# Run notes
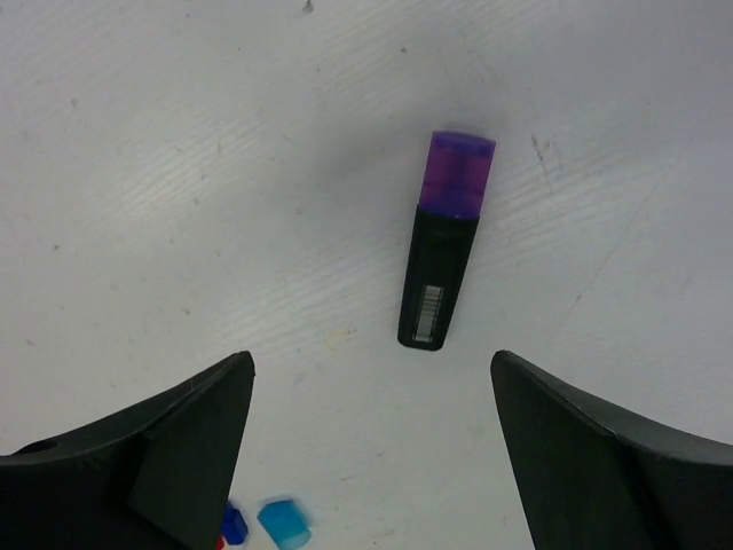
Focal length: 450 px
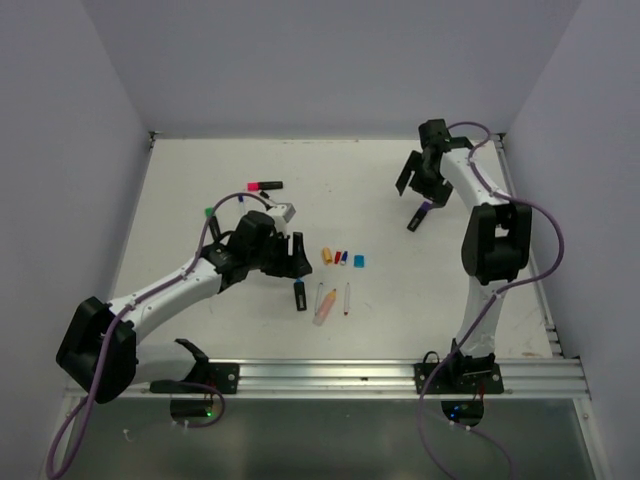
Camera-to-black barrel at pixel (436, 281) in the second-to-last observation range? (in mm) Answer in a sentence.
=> Judging by eye, the black barrel at pixel (436, 281) in the second-to-last observation is 205 millimeters from the camera.
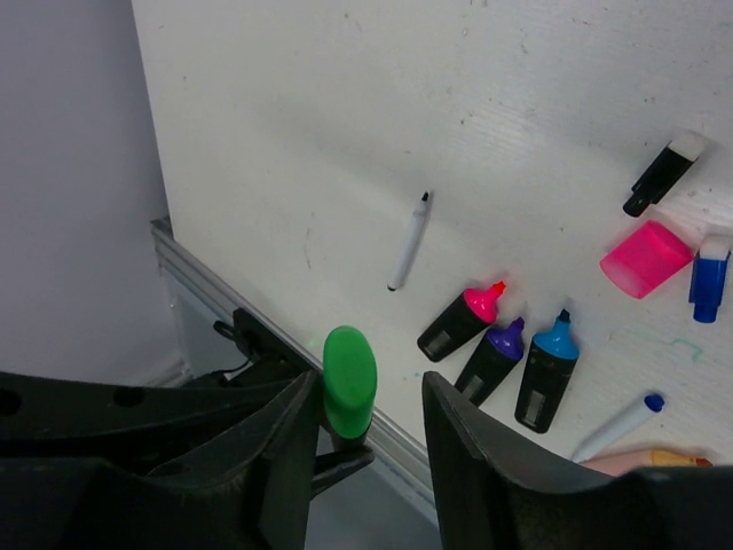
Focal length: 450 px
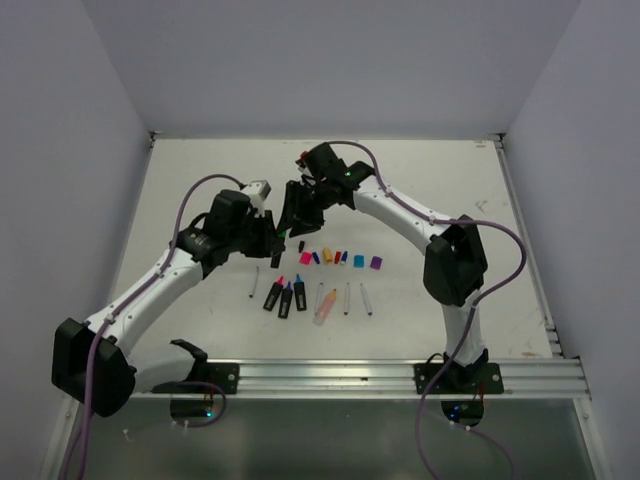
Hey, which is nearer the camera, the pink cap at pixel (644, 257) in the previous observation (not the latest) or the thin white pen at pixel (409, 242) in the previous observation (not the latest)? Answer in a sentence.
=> Of the pink cap at pixel (644, 257) in the previous observation (not the latest) and the thin white pen at pixel (409, 242) in the previous observation (not the latest), the lower depth value goes to the pink cap.
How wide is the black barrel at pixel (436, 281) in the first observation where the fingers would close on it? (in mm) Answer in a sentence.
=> The true width of the black barrel at pixel (436, 281) in the first observation is 27 millimeters.
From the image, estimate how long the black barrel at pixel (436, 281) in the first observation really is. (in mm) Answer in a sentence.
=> The overall length of the black barrel at pixel (436, 281) in the first observation works out to 103 millimeters.
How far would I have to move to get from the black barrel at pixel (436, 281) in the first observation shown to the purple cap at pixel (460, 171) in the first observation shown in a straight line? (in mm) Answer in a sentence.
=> The actual distance between the black barrel at pixel (436, 281) in the first observation shown and the purple cap at pixel (460, 171) in the first observation shown is close to 50 millimeters.
